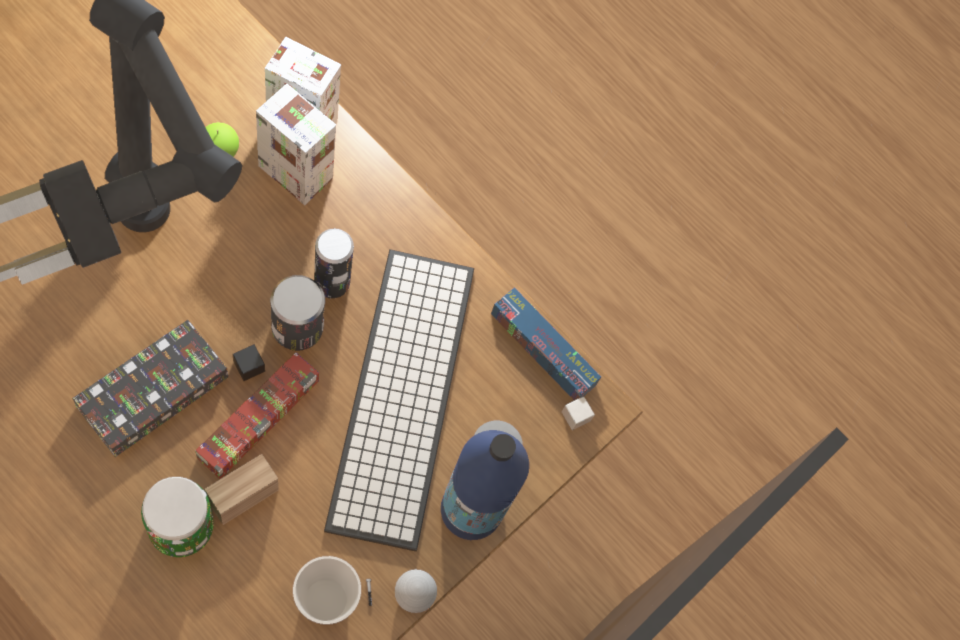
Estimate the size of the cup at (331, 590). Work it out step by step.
Physical size ≈ 8.7 cm
Edges: (293, 590), (360, 590)
Apparent size = 360 - 293 = 67 px
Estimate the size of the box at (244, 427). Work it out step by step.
Physical size ≈ 19.9 cm
Edges: (206, 466), (309, 365)
Apparent size = √((309 - 206)² + (466 - 365)²) = 144 px
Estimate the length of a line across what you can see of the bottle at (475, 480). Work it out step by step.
Physical size ≈ 8.2 cm
Edges: (454, 470), (513, 500)
Apparent size = √((513 - 454)² + (500 - 470)²) = 66 px
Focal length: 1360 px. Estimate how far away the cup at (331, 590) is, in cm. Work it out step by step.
Distance = focal length × physical size / apparent size = 1360 × 8.7 / 67 = 176.6 cm
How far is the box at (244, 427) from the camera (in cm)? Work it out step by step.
Distance = focal length × physical size / apparent size = 1360 × 19.9 / 144 = 187.9 cm
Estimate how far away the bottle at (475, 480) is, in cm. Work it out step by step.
Distance = focal length × physical size / apparent size = 1360 × 8.2 / 66 = 169.0 cm
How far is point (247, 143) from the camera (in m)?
2.07
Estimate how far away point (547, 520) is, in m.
2.69
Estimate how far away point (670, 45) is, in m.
3.15
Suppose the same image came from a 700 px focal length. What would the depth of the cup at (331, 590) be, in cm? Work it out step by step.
Distance = focal length × physical size / apparent size = 700 × 8.7 / 67 = 90.9 cm
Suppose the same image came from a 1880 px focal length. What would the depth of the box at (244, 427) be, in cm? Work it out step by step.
Distance = focal length × physical size / apparent size = 1880 × 19.9 / 144 = 259.8 cm
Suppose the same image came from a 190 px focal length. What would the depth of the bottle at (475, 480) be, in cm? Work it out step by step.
Distance = focal length × physical size / apparent size = 190 × 8.2 / 66 = 23.6 cm
